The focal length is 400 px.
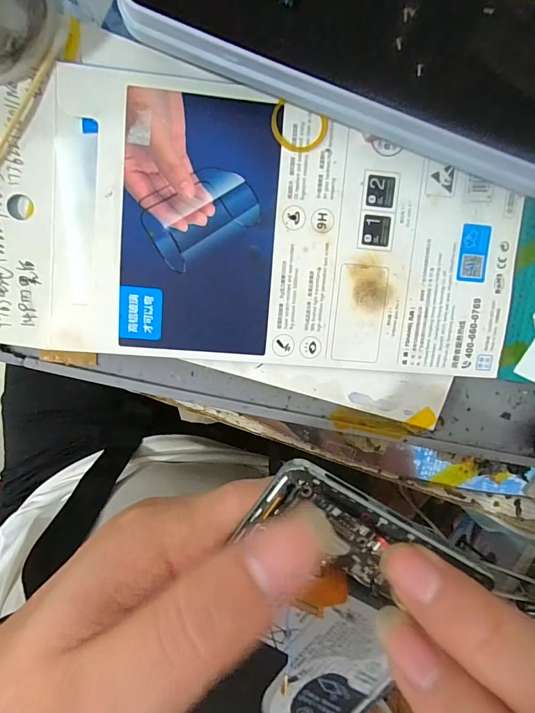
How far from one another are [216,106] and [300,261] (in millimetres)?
72

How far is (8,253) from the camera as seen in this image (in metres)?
0.162

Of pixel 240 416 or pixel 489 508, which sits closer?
pixel 240 416

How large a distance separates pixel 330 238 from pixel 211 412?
0.098 meters

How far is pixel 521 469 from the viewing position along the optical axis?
0.217 meters

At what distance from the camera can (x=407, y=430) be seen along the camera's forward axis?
20.1cm

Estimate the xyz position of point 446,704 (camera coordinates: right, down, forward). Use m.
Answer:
(0.040, 0.078, 0.086)

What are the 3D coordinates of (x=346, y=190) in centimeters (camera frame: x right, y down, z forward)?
(3.4, -7.1, 17.8)

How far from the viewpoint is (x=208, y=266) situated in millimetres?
173

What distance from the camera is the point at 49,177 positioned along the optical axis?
0.165 m

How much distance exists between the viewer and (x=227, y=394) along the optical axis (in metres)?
0.189

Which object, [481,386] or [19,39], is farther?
[481,386]

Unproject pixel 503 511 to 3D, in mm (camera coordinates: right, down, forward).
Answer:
(132, 87, 223)

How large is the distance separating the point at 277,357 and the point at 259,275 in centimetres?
3.7

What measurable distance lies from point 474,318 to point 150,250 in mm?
149

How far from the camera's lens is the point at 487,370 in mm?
194

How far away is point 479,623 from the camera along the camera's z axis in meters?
0.090

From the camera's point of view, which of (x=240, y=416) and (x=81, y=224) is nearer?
(x=81, y=224)

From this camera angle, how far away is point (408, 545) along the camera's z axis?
11.1cm

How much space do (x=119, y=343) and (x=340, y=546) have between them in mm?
119

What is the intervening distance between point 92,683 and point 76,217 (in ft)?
0.522
